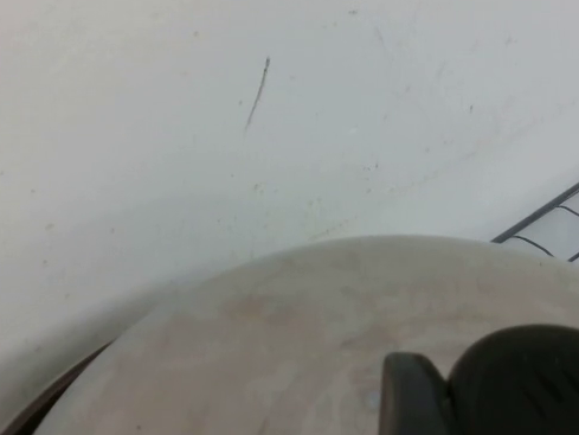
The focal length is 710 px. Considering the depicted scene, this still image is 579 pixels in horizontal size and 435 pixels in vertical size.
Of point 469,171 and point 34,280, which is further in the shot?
point 469,171

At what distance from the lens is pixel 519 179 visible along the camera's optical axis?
1.457 ft

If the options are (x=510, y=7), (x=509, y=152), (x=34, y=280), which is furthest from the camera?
(x=509, y=152)

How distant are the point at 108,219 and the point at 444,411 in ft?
0.513

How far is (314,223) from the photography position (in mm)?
309

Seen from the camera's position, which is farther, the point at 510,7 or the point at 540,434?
the point at 510,7

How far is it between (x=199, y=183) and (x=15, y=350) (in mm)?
81

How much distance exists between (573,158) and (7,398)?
0.393 m

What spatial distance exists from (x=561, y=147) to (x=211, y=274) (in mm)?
286

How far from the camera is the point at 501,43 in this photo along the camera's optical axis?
345 millimetres

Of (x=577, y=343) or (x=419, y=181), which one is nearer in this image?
(x=577, y=343)

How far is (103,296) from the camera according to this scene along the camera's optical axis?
0.792 ft

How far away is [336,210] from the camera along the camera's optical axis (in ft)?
1.040

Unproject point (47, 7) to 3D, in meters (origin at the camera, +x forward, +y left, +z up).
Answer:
(0.177, 0.060, 0.052)

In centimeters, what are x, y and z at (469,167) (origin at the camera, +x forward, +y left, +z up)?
(38.8, -9.6, 2.7)

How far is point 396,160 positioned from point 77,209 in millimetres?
163

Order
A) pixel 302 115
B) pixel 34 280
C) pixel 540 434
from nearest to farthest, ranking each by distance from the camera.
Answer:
pixel 540 434
pixel 34 280
pixel 302 115

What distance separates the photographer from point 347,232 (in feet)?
1.093

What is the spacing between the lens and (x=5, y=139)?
0.187 metres

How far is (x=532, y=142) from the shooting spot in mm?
431

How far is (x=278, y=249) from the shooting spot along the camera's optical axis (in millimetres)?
300

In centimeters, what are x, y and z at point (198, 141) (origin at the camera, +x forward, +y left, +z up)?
(23.6, 3.0, 2.5)
